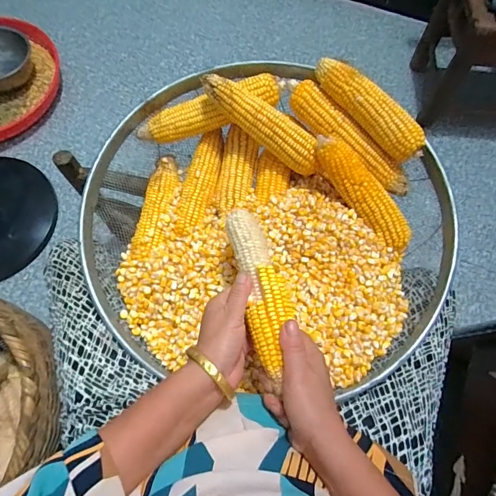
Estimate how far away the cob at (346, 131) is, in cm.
54.4
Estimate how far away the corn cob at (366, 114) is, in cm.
51.8
